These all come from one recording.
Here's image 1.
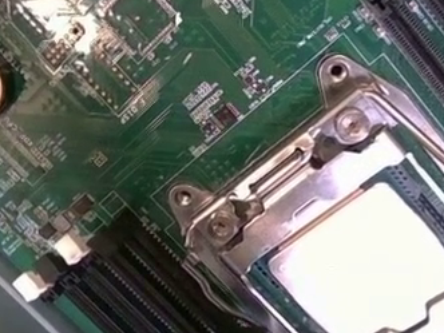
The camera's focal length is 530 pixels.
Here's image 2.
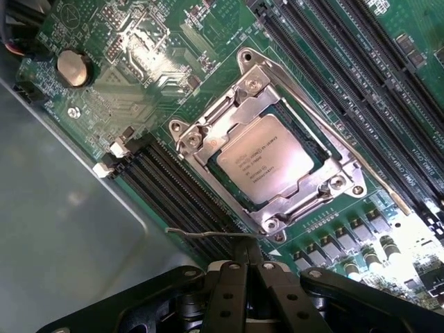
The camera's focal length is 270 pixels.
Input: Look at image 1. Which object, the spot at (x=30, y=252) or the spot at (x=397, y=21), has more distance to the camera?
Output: spot at (x=30, y=252)
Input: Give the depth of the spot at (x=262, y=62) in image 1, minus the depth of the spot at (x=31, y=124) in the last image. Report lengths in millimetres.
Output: -27
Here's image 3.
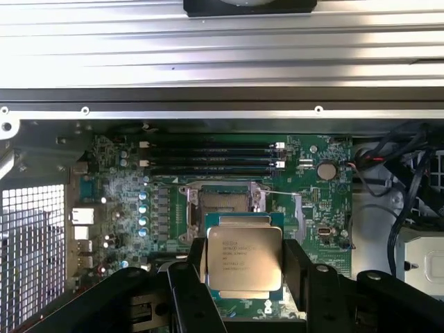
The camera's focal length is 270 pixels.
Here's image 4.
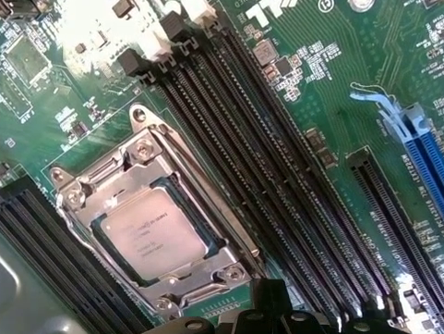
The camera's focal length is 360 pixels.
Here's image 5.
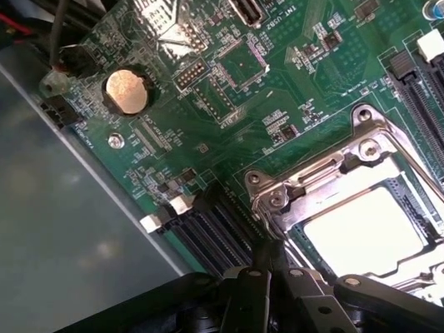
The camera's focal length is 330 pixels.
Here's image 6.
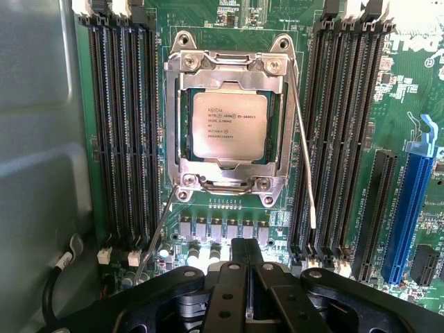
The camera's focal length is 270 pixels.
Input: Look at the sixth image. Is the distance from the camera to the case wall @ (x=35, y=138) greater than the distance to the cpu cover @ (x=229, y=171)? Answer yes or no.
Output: No.
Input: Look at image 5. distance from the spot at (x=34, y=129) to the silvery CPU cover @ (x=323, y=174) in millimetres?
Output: 134
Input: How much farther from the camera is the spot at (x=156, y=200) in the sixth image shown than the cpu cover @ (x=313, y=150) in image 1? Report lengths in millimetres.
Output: 35
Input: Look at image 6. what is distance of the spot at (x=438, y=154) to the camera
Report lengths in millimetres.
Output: 149
